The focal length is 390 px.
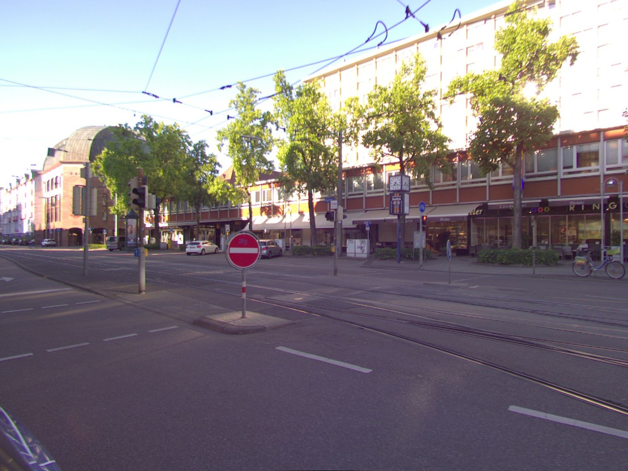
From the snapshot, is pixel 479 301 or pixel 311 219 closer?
pixel 479 301

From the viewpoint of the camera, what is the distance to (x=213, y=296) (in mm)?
10517

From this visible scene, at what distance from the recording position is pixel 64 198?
256 feet

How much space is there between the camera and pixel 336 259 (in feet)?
106

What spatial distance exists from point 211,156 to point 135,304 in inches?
1644

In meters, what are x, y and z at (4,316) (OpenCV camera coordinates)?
(-6.36, 1.63, 8.28)

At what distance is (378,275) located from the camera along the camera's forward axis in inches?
715

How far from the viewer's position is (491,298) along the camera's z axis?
9.91 meters

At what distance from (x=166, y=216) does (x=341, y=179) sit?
1568 inches

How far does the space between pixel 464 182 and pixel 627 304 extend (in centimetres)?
2115

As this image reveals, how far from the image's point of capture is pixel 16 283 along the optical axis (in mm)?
14836

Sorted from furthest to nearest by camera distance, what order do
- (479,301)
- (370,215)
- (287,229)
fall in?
(287,229), (370,215), (479,301)

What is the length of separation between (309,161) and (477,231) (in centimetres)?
1466

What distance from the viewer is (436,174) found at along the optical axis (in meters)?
30.7

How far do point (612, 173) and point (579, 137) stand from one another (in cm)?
280

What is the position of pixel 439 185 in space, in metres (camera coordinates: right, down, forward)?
(9.83, -3.85, 30.47)

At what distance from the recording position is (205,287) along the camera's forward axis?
12306mm

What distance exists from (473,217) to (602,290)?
62.7ft

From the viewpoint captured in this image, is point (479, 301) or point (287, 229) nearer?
point (479, 301)

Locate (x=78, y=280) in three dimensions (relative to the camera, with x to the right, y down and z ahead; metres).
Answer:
(-8.60, 1.61, 14.61)

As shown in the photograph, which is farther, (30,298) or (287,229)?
(287,229)

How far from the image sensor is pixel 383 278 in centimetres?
1647

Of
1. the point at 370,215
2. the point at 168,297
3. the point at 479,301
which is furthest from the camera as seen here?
the point at 370,215
